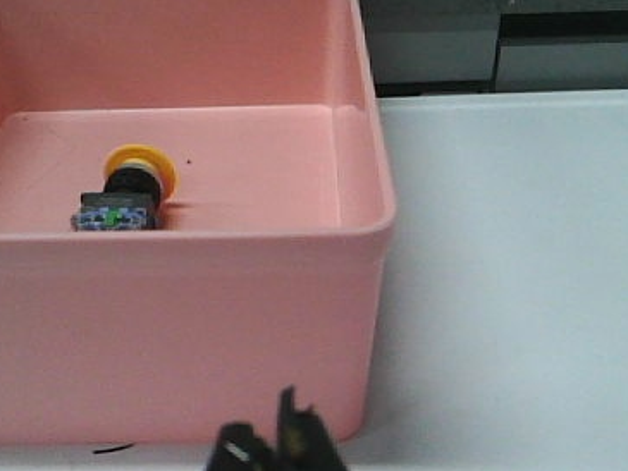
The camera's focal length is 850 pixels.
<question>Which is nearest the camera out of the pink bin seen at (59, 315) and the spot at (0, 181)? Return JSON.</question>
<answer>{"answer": "pink bin seen at (59, 315)"}</answer>
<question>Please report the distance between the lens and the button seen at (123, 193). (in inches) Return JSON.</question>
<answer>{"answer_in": 16.2}</answer>
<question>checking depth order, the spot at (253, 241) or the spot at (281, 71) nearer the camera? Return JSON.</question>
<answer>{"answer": "spot at (253, 241)"}</answer>
